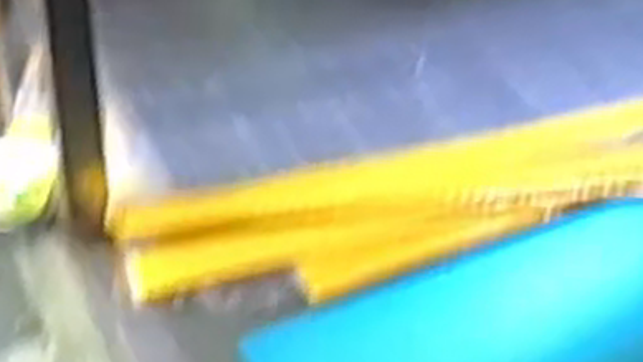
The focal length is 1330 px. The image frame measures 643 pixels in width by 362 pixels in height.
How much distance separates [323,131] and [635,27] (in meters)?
0.272

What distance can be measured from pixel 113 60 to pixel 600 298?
390mm

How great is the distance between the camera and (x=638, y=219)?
0.876 metres

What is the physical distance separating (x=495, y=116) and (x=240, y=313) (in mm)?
256

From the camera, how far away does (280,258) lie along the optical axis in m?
0.810

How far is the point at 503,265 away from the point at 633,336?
0.338 feet

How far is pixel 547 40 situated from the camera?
39.85 inches

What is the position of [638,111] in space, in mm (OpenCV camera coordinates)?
(216, -47, 903)

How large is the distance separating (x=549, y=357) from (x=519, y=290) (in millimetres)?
50

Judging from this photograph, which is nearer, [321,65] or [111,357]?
[111,357]

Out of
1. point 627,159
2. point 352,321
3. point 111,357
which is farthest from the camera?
point 352,321

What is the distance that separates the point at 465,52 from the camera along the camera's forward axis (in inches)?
39.43

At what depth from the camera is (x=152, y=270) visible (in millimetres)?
808

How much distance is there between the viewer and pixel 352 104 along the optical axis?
95.6 centimetres

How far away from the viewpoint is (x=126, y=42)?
0.997m

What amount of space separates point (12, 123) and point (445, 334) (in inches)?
13.31

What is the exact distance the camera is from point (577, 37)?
1015 millimetres

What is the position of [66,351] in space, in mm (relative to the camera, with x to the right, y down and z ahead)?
(-146, 97, 765)

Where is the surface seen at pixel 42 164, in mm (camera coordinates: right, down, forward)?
(-180, -11, 853)

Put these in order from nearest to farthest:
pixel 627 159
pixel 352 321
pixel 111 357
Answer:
pixel 111 357, pixel 627 159, pixel 352 321

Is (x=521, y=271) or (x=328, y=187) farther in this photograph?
(x=521, y=271)

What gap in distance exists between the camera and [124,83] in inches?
37.95
